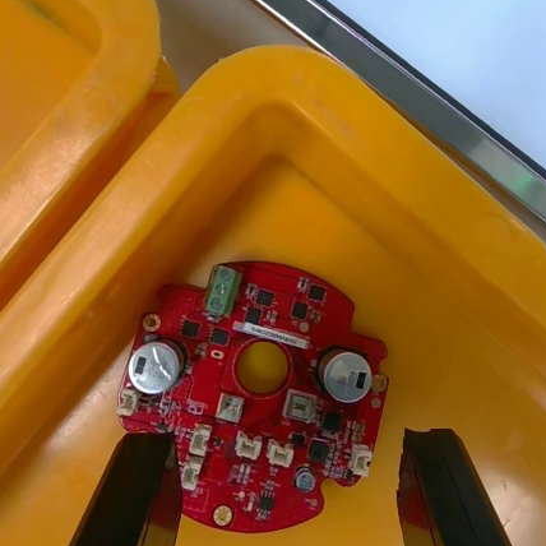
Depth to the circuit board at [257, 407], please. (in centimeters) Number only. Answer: 17.5
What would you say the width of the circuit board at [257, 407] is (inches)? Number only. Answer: 3.5
